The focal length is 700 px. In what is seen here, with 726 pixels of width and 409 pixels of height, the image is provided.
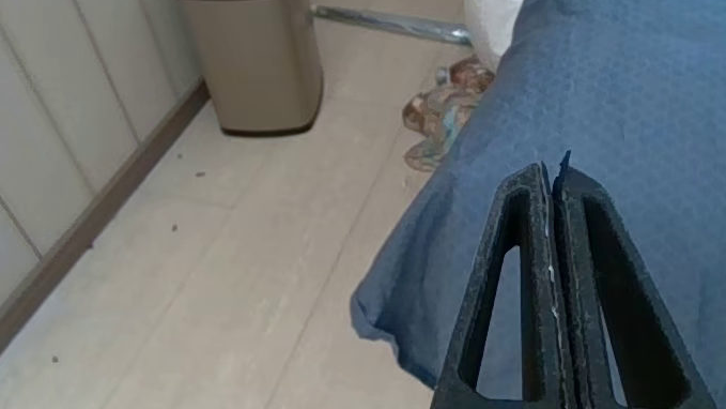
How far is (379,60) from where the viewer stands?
1.60 meters

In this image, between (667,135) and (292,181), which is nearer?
(667,135)

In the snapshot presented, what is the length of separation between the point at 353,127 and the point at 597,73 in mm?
1181

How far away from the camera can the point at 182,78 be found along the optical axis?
4.963 ft

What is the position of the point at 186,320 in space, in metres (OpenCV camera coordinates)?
(-0.292, 0.198, 1.259)

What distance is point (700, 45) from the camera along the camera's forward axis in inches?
12.19

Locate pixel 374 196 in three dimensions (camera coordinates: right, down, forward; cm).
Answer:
(2.5, -1.4, 136.8)

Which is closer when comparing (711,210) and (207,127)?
(711,210)

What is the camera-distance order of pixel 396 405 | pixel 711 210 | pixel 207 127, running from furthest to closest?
pixel 207 127
pixel 396 405
pixel 711 210

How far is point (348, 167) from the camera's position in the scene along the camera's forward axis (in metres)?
1.42

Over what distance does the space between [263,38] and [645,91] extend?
1110 millimetres

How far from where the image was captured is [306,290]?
126.1 centimetres

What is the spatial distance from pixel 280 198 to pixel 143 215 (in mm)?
254

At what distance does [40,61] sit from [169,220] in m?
0.36

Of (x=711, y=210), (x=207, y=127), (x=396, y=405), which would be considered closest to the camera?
(x=711, y=210)

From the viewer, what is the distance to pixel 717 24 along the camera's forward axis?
1.033ft

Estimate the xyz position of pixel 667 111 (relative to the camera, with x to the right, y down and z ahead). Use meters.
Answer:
(0.137, -0.042, 0.303)

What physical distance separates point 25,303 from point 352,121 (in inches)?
26.23

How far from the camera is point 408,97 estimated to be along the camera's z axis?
4.962ft

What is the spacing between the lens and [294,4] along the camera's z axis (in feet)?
4.43

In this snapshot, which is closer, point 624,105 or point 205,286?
point 624,105

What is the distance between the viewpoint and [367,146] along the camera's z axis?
4.753 feet

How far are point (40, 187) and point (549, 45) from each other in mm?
1100
